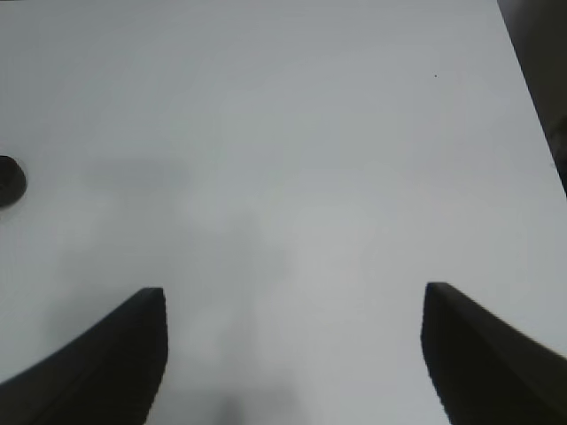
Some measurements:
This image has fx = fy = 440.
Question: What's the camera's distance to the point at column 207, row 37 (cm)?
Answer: 49.7 centimetres

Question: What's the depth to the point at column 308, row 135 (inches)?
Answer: 16.8 inches

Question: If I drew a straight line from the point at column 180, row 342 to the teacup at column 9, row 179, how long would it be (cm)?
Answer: 20.0 centimetres

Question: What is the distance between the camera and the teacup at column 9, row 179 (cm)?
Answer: 37.2 centimetres

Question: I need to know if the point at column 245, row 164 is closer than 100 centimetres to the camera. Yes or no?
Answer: yes

